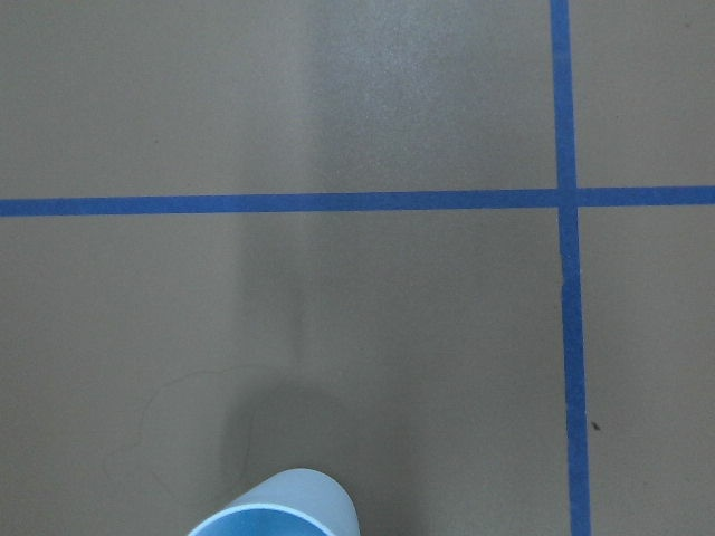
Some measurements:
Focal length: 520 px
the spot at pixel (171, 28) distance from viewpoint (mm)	300
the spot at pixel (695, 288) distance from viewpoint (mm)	265
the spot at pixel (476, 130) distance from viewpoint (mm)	280
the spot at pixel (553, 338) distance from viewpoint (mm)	267
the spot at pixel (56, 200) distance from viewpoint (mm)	295
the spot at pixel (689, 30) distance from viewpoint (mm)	276
